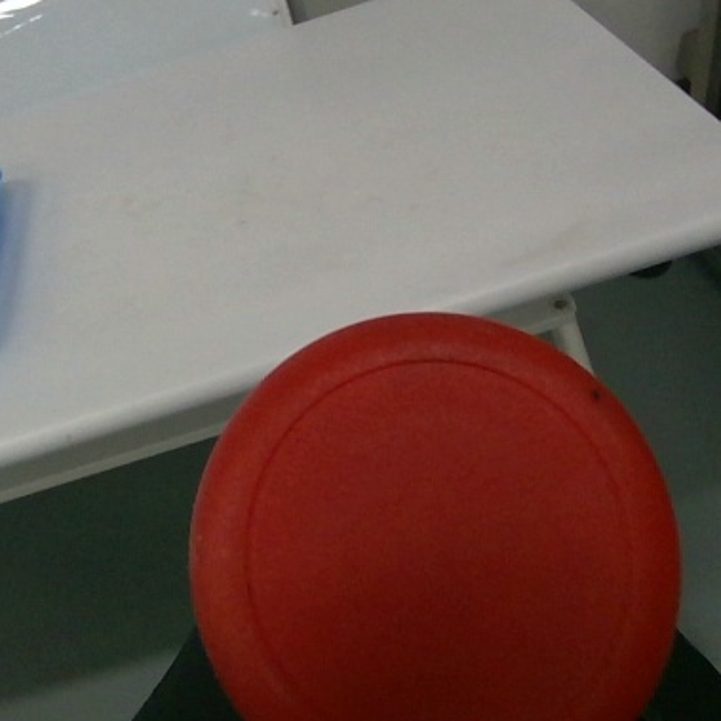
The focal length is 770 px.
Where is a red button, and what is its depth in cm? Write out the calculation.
Location: (434, 552)
Edge pixels: (191, 545), (680, 545)
Apparent span = 680 - 191 = 489 px
Real span: about 4.0 cm
Distance = focal length * real span / apparent span = 770 * 4.0 / 489 = 6.3 cm
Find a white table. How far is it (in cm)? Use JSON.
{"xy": [337, 172], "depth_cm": 60.4}
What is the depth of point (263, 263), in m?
0.54
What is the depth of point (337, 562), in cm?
6.1
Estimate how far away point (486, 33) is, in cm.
71.2
